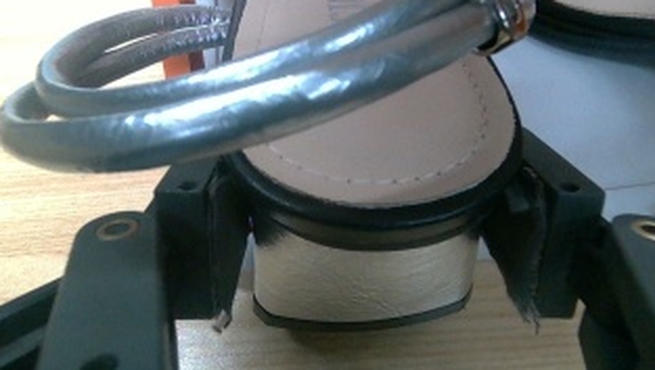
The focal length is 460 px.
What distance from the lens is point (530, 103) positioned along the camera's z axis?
0.515 feet

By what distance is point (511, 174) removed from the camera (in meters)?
0.08

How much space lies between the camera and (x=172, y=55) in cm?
10.3

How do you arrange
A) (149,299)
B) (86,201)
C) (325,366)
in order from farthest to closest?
(86,201) → (325,366) → (149,299)

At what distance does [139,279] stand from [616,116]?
0.16 m

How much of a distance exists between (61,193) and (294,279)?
92 mm

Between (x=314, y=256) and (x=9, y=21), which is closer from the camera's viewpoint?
(x=314, y=256)

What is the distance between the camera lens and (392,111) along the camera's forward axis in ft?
0.29

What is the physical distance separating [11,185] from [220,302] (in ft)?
0.33

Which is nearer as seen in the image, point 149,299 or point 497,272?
point 149,299

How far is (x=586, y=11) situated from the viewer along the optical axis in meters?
0.17

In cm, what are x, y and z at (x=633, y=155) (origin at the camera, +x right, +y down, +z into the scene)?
(9.4, -0.9, 13.7)

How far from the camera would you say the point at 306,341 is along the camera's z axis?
0.12 m

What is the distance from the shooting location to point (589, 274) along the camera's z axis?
0.08 metres

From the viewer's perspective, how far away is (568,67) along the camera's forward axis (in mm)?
168

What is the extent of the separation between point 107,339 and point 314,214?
35mm

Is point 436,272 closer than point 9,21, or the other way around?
point 436,272

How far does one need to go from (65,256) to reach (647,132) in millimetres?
182

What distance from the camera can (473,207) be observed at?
79 millimetres

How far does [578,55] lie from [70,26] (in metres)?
0.20

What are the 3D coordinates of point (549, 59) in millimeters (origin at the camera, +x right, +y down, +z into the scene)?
(85, -48, 170)

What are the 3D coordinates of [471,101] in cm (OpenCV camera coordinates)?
(2.9, -1.7, 9.1)

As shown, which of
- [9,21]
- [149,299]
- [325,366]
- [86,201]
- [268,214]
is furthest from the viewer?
[9,21]
